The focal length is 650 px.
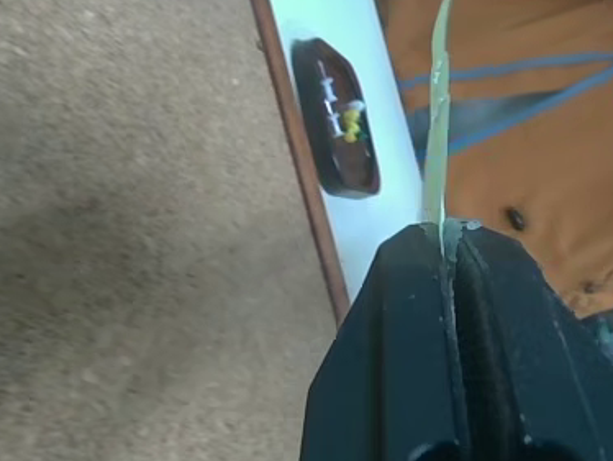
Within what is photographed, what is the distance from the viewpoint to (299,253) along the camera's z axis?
0.268 metres

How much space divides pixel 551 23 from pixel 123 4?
20.56 inches

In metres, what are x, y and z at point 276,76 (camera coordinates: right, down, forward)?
(-0.013, -0.067, 0.284)

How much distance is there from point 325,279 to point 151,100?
124mm

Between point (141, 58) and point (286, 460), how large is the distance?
0.133 metres

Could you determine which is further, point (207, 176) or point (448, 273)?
point (207, 176)

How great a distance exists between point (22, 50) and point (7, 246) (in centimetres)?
4.6

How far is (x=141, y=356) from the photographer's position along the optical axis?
6.43 inches

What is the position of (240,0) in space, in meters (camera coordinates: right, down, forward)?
(-0.027, -0.096, 0.271)

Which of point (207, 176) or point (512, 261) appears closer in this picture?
point (512, 261)

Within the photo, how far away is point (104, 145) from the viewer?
168 millimetres

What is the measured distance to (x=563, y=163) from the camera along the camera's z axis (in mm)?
591

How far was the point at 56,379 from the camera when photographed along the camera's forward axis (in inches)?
5.46

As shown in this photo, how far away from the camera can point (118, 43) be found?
0.601 ft

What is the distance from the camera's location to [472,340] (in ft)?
0.232

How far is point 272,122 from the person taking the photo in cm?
27.5

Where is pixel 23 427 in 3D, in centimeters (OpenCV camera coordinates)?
(-5.2, 3.6, 12.9)

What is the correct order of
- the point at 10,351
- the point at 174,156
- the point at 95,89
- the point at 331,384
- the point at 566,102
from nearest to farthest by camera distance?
the point at 331,384 < the point at 10,351 < the point at 95,89 < the point at 174,156 < the point at 566,102

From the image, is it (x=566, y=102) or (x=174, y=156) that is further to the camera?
(x=566, y=102)

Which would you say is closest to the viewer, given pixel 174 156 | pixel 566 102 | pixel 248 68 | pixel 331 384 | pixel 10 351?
pixel 331 384

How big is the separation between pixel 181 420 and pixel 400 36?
1.923ft

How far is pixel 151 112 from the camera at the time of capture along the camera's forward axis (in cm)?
19.0

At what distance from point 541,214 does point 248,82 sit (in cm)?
42.5
